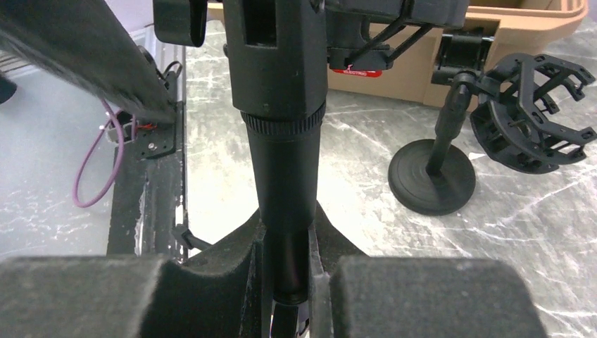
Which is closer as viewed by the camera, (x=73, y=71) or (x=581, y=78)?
(x=73, y=71)

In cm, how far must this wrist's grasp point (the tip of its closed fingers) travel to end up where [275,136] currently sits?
8.1

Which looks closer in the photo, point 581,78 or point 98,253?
point 581,78

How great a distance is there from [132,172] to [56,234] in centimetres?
14.6

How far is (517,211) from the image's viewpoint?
0.373 metres

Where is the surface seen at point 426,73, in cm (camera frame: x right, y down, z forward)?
(16.2, -12.4, 40.2)

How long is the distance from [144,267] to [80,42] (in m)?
0.096

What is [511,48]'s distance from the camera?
31.3 cm

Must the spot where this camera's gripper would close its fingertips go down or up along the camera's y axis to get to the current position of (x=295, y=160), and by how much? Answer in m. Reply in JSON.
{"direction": "up", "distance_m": 0.021}

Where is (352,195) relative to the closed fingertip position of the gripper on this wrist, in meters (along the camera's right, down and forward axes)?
(0.073, 0.020, 0.274)

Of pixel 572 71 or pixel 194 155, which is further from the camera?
pixel 194 155

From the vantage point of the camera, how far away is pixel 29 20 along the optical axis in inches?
3.40

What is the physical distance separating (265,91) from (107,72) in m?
0.066

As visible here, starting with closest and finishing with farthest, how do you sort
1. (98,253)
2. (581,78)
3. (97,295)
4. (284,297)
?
(97,295), (284,297), (581,78), (98,253)

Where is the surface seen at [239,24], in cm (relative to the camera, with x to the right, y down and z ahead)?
(-1.3, -2.8, 6.1)

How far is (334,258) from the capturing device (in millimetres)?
77

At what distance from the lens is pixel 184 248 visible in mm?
429

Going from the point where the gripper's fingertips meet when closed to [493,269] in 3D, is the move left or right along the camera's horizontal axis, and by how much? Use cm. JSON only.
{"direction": "right", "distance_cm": 2.6}

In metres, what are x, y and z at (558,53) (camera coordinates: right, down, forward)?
(0.401, -0.180, 0.476)

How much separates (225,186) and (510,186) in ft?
1.290

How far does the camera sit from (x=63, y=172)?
0.541 meters

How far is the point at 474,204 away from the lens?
0.387 metres

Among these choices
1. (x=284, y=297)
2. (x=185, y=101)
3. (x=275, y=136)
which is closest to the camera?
(x=275, y=136)

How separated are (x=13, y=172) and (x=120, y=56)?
26.15 inches

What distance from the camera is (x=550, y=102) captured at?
0.287 meters

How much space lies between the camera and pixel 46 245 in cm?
47.2

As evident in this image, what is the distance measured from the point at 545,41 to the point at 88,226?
2.091ft
